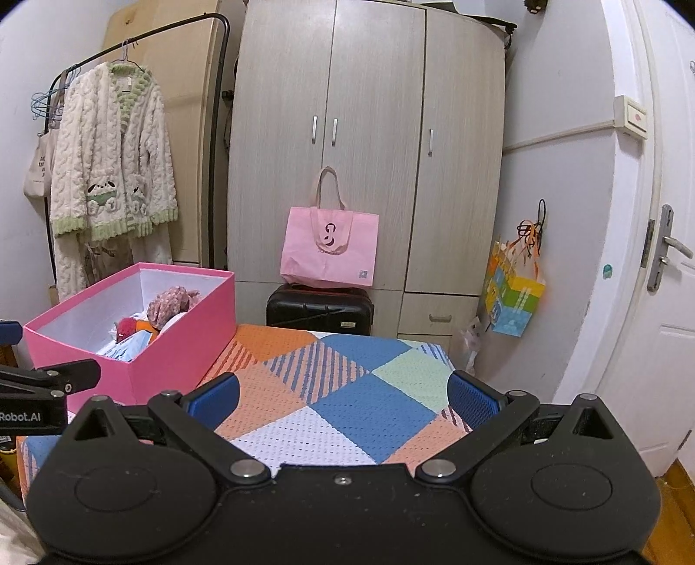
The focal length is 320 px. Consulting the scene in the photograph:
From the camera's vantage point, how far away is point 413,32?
899mm

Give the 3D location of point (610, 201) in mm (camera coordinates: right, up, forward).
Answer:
(614, 230, 524)

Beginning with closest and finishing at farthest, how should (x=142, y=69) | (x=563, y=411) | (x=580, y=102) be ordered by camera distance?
(x=563, y=411), (x=580, y=102), (x=142, y=69)

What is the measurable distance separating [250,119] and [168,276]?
810 millimetres

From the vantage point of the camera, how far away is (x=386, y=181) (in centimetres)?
112.2

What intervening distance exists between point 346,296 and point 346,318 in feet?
0.310

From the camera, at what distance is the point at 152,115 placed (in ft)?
3.074

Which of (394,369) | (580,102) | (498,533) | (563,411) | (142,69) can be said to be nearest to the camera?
(498,533)

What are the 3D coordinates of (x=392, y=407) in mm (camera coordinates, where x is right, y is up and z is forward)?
(65, -136, 399)

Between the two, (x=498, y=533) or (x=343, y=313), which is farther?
(x=343, y=313)

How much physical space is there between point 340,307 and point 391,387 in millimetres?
628

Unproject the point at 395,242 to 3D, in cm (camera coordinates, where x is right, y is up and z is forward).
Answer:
(20.2, 22.6, 120.6)

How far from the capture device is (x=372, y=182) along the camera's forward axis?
44.24 inches

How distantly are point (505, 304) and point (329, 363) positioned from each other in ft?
2.056

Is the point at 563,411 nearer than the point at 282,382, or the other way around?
the point at 563,411

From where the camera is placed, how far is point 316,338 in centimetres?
56.1

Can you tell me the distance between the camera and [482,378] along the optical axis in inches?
48.07

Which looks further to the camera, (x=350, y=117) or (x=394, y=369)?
(x=350, y=117)

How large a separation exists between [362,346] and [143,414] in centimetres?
48.3

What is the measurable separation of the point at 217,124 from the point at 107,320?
3.776 feet

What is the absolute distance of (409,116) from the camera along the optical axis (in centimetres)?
103.3

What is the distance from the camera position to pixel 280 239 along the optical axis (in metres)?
1.189

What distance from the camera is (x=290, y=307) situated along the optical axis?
105.3cm
